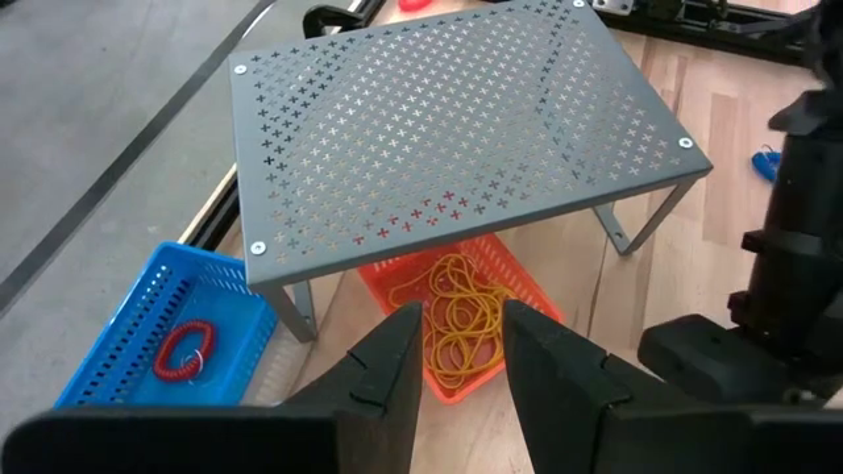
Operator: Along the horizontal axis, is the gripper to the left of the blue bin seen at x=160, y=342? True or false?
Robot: false
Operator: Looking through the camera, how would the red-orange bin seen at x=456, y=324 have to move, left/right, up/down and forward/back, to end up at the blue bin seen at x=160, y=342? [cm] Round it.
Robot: 25 cm left / 2 cm down / 0 cm back
